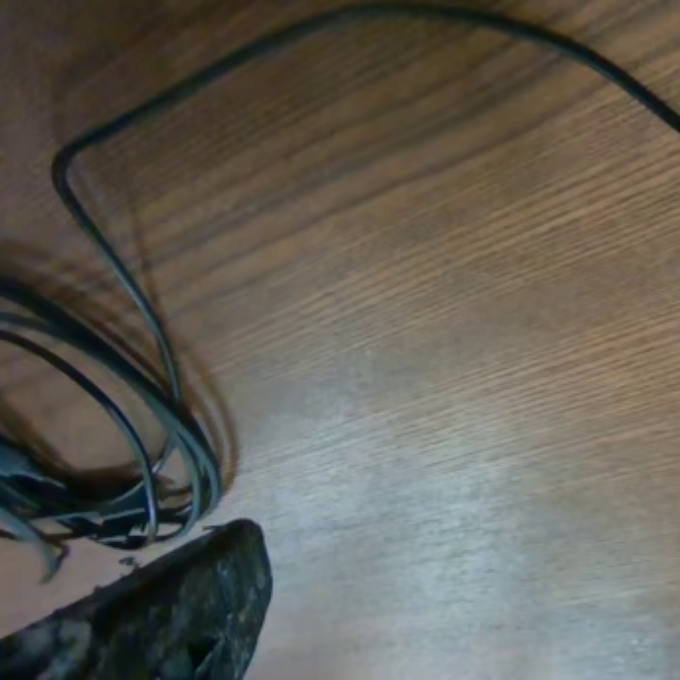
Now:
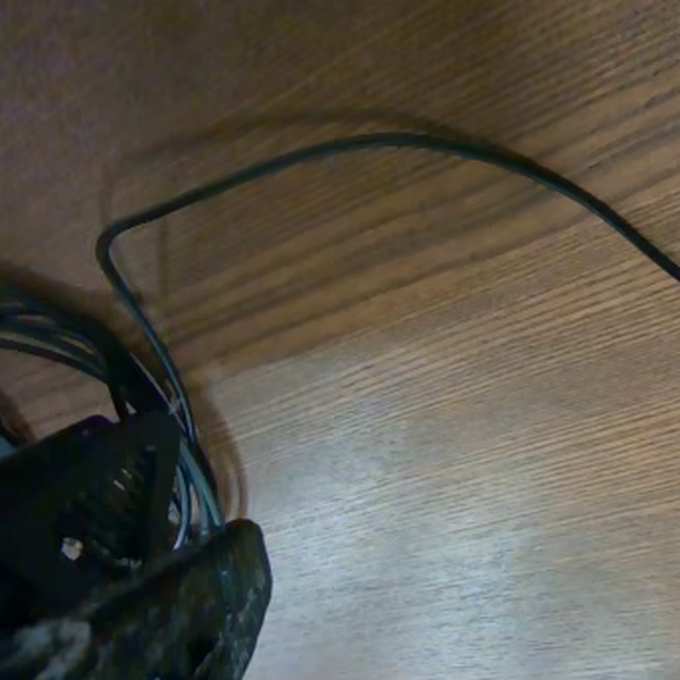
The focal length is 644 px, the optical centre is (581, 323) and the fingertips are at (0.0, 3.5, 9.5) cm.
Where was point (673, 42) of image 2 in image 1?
out of view
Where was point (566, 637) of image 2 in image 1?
[549, 567]
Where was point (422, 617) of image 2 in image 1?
[402, 554]
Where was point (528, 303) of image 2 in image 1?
[491, 217]
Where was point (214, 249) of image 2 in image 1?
[153, 172]
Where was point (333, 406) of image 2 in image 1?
[294, 338]
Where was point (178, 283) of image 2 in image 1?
[123, 209]
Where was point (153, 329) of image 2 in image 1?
[114, 255]
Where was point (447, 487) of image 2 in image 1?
[419, 419]
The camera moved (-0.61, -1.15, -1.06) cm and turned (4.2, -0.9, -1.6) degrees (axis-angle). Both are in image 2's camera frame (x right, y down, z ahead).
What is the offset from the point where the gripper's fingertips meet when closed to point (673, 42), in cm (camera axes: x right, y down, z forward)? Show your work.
In image 1: out of view, so can't triangulate
Depth by eye ≈ 16.0 cm
Right of the camera = (x - centre x) · depth / focal length = (673 - 581) · 16.0 / 644 = 2.3 cm
Down from the camera = (y - centre y) · depth / focal length = (42 - 323) · 16.0 / 644 = -7.0 cm
From the fingertips = (right, down, depth) - fingertips = (2.3, -7.0, 16.0) - (0.0, 3.5, 9.5) = (2.3, -10.5, 6.5) cm
Would closing now pinch that exact spot? no
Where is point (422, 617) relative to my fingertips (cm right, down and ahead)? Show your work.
In image 1: (402, 554)
Lens distortion: small
With the camera's turn undone = (402, 554) rotated by (-4.2, 0.9, 1.6) degrees = (401, 603)
Shift in x = 401 - 422 = -21 px
Pixels from centre = 401 - 581 = -180 px
Depth = (focal length · move right - pixels from centre · move ahead) / shift = (644 · (-0.61) - (-180) · (-1.06)) / (-21) = (-392.84 - 190.8) / (-21) = -583.64 / (-21) = 27.8 cm
Right of the camera = (x - centre x) · depth / focal length = (422 - 581) · 27.8 / 644 = -6.9 cm
Down from the camera = (y - centre y) · depth / focal length = (617 - 323) · 27.8 / 644 = 12.7 cm
From the fingertips = (right, down, depth) - fingertips = (-6.9, 12.7, 27.8) - (0.0, 3.5, 9.5) = (-6.9, 9.2, 18.3) cm
Would closing now pinch that exact spot? no
